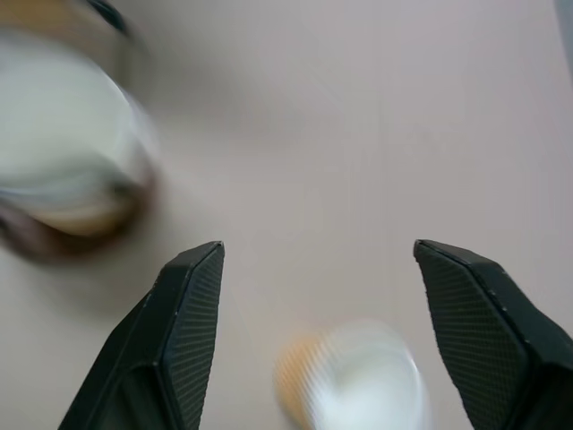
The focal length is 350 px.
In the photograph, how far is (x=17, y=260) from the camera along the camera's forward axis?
0.667 ft

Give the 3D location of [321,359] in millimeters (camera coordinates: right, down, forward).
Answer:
(24, 87, 212)

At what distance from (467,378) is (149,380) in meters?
0.07

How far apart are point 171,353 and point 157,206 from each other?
196 millimetres

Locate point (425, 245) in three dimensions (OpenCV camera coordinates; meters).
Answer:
(0.041, 0.009, 0.100)

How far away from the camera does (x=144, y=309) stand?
0.220 feet

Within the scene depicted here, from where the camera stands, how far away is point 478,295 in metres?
0.07

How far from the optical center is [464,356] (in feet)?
0.25

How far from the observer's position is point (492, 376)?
0.07 metres

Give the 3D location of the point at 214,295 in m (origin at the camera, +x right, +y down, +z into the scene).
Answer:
(-0.018, 0.021, 0.092)

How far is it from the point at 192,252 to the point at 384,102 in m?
0.33

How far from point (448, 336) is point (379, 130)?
0.975 feet

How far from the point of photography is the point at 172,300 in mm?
68

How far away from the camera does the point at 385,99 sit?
0.37 m

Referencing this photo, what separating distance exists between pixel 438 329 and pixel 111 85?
15.7 centimetres

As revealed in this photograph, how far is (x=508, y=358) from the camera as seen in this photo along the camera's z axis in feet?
0.20

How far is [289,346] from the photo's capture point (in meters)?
0.26
